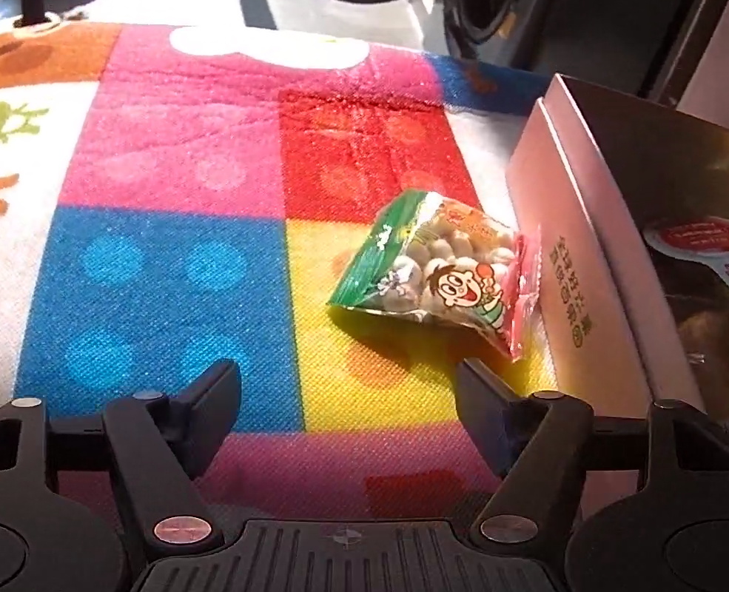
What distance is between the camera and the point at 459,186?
27.9 centimetres

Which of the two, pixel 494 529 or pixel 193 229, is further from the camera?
pixel 193 229

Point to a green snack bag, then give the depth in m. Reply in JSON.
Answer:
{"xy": [435, 268], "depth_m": 0.215}

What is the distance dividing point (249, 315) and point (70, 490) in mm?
92

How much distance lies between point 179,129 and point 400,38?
4.886ft

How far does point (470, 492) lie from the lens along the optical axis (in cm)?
17.6

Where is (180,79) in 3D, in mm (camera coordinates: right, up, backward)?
(-102, 118, -278)

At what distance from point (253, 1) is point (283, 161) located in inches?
62.42

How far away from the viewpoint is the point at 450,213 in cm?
23.2

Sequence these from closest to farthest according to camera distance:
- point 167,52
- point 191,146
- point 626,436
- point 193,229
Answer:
1. point 626,436
2. point 193,229
3. point 191,146
4. point 167,52

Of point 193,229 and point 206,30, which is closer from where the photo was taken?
point 193,229

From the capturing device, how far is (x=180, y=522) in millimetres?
65

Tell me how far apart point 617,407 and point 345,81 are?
0.233 metres

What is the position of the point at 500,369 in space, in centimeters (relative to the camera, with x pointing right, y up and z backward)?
(5.3, -2.9, -21.1)

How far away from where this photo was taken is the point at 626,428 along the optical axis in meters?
0.092

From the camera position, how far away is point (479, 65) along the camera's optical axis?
0.351 metres

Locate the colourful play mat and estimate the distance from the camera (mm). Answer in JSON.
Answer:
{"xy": [166, 220], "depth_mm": 220}

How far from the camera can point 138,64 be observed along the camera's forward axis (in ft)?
0.919

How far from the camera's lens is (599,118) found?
0.804 feet

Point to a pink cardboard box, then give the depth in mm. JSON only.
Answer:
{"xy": [573, 229], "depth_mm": 210}
